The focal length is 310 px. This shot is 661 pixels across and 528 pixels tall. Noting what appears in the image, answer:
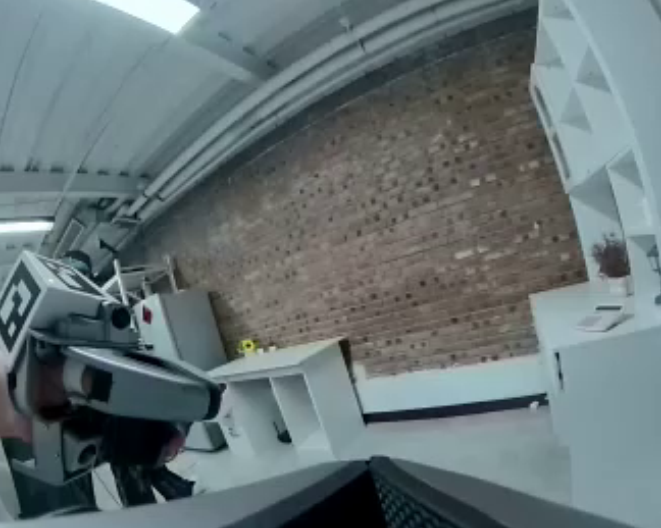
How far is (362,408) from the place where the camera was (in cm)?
230.8

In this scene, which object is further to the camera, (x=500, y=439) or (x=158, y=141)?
(x=158, y=141)

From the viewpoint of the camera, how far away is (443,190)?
6.401 ft

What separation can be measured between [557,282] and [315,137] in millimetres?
2028

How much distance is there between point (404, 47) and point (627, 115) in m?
1.795

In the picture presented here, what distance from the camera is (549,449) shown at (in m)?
1.184

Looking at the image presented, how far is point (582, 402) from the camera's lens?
0.667 m

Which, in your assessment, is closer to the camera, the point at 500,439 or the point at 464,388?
the point at 500,439

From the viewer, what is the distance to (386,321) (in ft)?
7.229

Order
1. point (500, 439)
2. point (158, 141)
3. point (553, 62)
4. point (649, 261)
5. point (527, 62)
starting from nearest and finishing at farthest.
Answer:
point (649, 261), point (553, 62), point (500, 439), point (527, 62), point (158, 141)

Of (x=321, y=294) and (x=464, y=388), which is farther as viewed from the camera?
(x=321, y=294)

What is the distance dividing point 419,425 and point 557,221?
1.669 m

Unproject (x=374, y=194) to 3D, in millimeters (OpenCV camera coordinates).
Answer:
(304, -499, 2203)

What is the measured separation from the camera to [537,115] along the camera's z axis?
1.619 metres

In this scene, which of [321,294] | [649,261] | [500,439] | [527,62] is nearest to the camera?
[649,261]

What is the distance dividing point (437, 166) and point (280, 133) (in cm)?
135.8

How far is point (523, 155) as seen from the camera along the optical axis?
5.519 ft

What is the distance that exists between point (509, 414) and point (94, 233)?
4709 millimetres

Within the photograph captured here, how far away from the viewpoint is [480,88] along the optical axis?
1790 millimetres

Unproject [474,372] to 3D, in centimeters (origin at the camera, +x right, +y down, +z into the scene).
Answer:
(97.4, 72.0, 186.9)

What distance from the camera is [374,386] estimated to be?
7.407 ft

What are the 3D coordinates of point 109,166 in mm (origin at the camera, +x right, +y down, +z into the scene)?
(-2268, -1058, 2909)

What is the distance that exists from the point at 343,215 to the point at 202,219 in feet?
5.317
